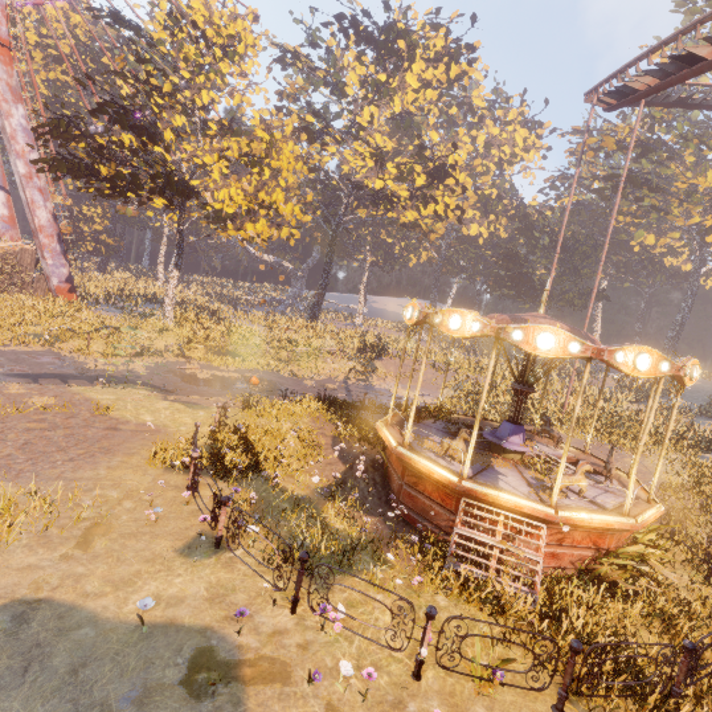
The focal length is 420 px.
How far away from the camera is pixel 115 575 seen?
6856 mm

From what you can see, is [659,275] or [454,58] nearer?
[454,58]

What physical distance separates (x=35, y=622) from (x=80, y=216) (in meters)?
54.5

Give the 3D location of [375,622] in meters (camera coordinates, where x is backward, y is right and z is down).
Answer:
(-6.87, 0.33, 4.23)

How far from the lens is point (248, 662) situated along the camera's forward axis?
5.76m

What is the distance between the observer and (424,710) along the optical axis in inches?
218

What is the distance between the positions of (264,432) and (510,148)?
5652 cm

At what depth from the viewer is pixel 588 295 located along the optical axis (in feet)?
159

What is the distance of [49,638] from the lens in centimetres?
560

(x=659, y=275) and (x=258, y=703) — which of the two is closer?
(x=258, y=703)

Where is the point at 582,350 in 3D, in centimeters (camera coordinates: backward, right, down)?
(-842, 465, -13)

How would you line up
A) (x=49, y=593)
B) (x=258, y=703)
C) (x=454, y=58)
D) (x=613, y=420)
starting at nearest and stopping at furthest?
(x=258, y=703), (x=49, y=593), (x=613, y=420), (x=454, y=58)

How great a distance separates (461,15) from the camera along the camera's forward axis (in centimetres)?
3785

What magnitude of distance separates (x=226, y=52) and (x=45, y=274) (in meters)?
19.2

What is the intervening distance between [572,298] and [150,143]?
42.1 metres

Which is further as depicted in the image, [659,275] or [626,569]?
[659,275]

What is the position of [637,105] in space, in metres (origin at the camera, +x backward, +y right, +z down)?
(-24.84, 17.41, -15.52)

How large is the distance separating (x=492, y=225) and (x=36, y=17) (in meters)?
66.1

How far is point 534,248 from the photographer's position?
172 ft

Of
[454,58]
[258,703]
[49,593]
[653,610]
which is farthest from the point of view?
[454,58]

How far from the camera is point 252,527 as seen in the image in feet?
26.5

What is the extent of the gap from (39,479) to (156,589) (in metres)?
4.28

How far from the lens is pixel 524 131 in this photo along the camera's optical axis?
50241 millimetres
